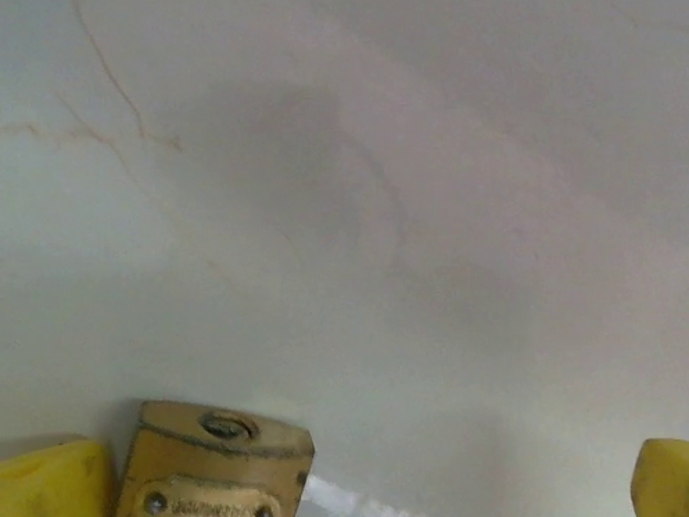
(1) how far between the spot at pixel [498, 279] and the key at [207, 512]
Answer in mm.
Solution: Around 63 mm.
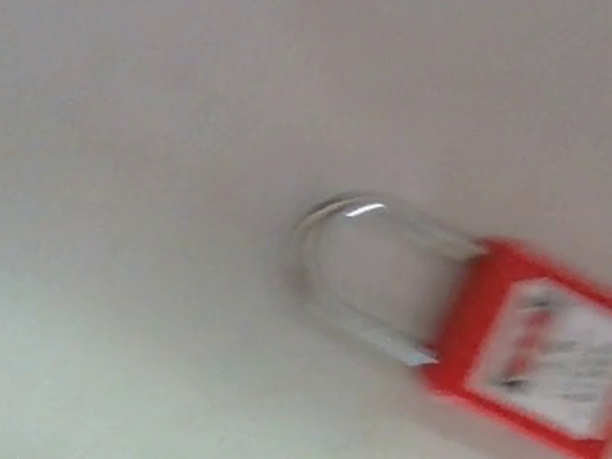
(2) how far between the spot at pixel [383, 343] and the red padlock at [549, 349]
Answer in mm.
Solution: Around 40 mm.
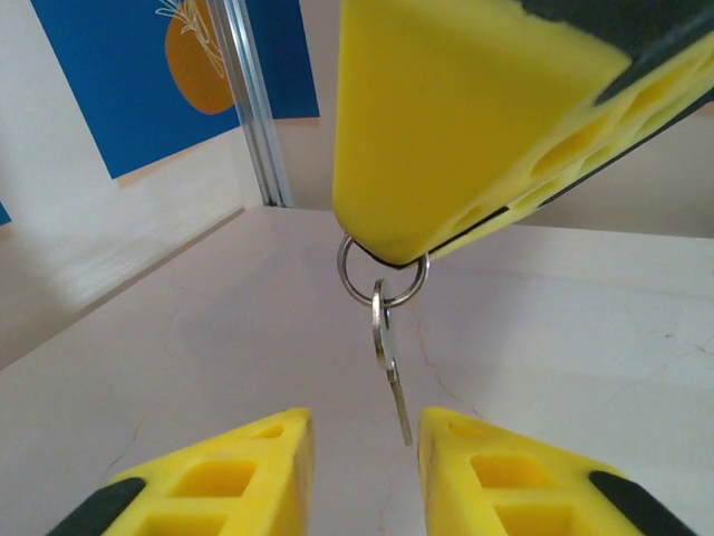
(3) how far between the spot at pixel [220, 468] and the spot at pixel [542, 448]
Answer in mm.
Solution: Around 54 mm.
